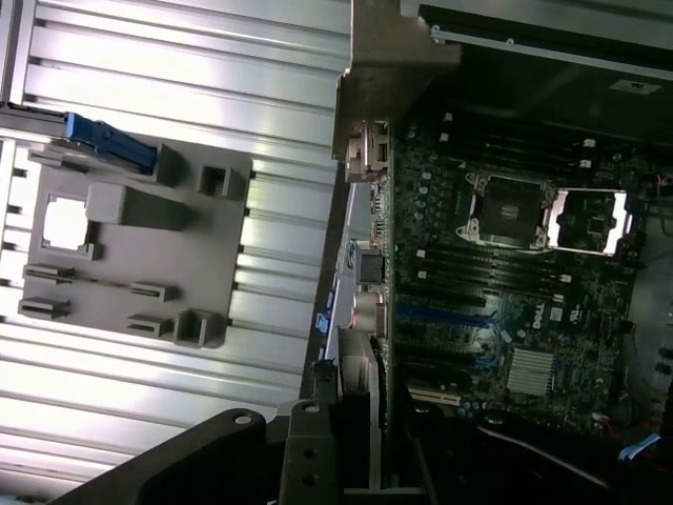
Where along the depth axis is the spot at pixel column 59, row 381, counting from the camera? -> 44.9 cm
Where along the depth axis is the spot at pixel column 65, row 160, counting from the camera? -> 39.7 cm
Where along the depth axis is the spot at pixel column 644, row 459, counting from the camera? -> 35.1 cm
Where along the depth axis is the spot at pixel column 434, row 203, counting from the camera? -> 42.0 cm
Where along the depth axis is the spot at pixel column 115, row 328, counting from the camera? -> 43.7 cm
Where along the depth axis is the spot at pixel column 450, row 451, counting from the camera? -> 8.8 cm
